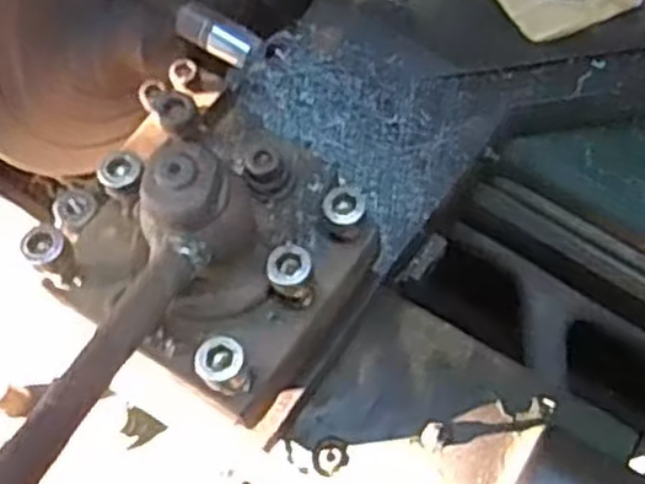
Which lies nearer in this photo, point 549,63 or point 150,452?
point 150,452

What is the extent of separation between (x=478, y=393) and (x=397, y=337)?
0.05m

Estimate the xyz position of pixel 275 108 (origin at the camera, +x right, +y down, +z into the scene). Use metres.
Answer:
(-0.027, -0.085, 0.552)

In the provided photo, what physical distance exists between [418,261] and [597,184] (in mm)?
147

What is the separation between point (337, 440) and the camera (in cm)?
43.8

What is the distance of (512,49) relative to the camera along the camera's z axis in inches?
22.50

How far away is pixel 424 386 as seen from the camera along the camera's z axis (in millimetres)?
444

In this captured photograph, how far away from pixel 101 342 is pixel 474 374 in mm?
211

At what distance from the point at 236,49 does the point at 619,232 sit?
11.61 inches

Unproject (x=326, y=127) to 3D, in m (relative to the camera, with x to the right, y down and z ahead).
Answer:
(0.004, -0.075, 0.558)

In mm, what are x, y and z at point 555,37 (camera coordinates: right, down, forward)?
(160, -140, 566)

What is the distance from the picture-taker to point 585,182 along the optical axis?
592 mm

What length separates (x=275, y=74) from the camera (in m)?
0.58

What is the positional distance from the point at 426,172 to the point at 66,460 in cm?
26.9

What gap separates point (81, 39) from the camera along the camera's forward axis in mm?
478

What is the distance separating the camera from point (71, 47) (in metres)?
0.48

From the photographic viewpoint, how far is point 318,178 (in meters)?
0.41

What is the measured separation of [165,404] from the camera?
19.00 inches

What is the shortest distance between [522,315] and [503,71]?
7.33 inches
